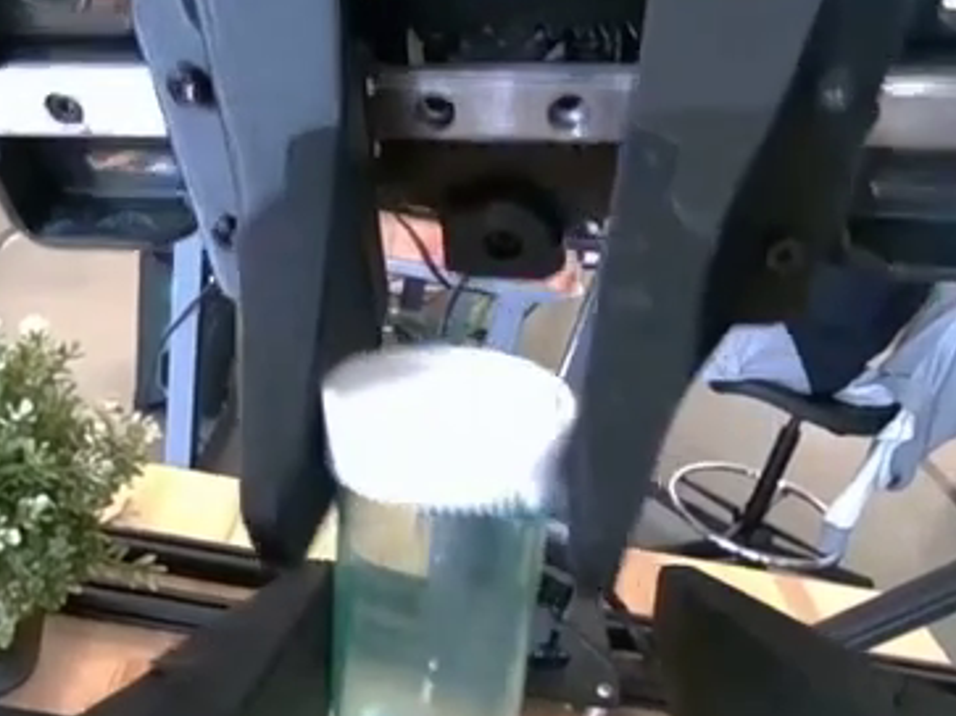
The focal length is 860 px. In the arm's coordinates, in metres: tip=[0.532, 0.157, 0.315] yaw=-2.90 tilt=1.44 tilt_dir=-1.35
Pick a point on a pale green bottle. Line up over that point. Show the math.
Pale green bottle: at (430, 633)
Spot straight below the gripper: (513, 606)
Gap right in the image ≈ -0.010 m
Gap up in the image ≈ -0.009 m
Image right, in the arm's axes = (cos(yaw), sin(yaw)) = (cos(-2.90), sin(-2.90)) = (-0.971, -0.239)
Image up, in the arm's axes = (-sin(yaw), cos(yaw)) = (0.239, -0.971)
Move = gap right * image right + gap up * image up = -0.010 * (-0.971, -0.239) + (-0.009) * (0.239, -0.971) = (0.008, 0.011) m
Target = tip + move = (0.532, 0.157) + (0.008, 0.011) = (0.540, 0.168) m
Distance to move = sqrt(0.008^2 + 0.011^2) = 0.014 m
Lined up before the move (within 0.02 m)? 0.014 < 0.02, so yes
